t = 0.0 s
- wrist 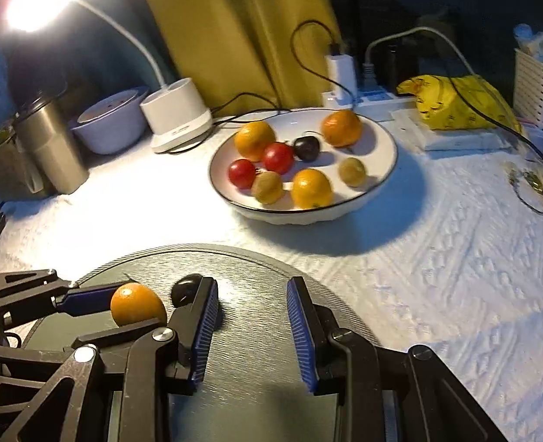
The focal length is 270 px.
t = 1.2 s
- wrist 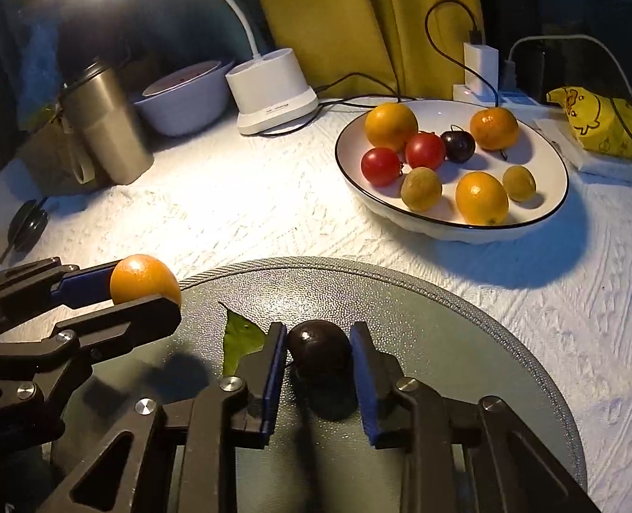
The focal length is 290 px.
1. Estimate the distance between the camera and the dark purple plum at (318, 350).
11.0cm
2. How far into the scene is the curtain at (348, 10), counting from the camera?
23.3cm
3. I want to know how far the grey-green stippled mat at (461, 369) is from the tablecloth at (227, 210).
19.7cm
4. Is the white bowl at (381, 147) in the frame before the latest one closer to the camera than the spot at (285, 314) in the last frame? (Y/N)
N
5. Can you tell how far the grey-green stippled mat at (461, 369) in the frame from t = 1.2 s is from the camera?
11.1cm
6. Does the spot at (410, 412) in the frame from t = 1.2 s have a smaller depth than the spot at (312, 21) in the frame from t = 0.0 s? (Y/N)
Y
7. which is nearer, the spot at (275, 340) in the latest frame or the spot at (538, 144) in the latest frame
the spot at (275, 340) in the latest frame
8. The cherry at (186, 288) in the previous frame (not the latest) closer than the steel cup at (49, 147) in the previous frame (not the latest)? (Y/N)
Y
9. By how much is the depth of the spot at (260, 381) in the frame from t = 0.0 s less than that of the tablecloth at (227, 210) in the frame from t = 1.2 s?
9.3cm
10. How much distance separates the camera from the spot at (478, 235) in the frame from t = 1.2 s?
13.2cm
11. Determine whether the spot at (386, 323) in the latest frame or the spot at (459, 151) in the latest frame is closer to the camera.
the spot at (386, 323) in the latest frame
